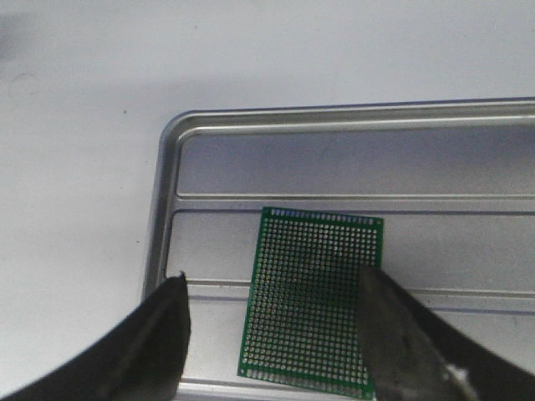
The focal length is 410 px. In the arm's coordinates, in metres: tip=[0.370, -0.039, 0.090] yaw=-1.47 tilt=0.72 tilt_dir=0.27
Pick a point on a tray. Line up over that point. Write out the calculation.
Tray: pixel (445, 170)
Spot straight below the gripper: (300, 318)
Error right in the image ~ 0.074 m
Error up in the image ~ 0.068 m
Image right, in the arm's axes = (cos(yaw), sin(yaw)) = (cos(-1.47), sin(-1.47)) = (0.101, -0.995)
Image up, in the arm's axes = (-sin(yaw), cos(yaw)) = (0.995, 0.101)
Move = error right * image right + error up * image up = 0.074 * (0.101, -0.995) + 0.068 * (0.995, 0.101) = (0.075, -0.067) m
Goal = tip + move = (0.370, -0.039) + (0.075, -0.067) = (0.445, -0.106) m
Length of the move = sqrt(0.075**2 + (-0.067)**2) = 0.101 m
Lined up to begin with (within 0.02 m)? 0.101 >= 0.02, so no
